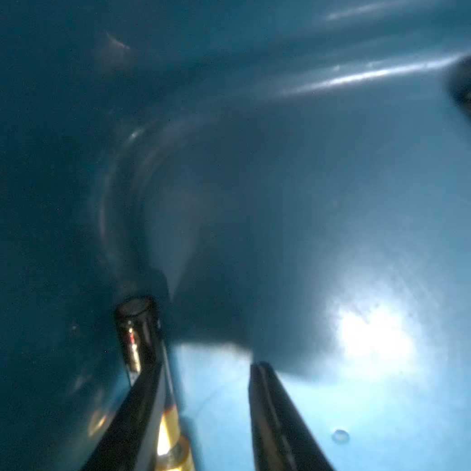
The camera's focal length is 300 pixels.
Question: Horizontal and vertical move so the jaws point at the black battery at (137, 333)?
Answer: 23 mm to the left and 16 mm up.

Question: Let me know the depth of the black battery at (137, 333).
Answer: 90 mm.

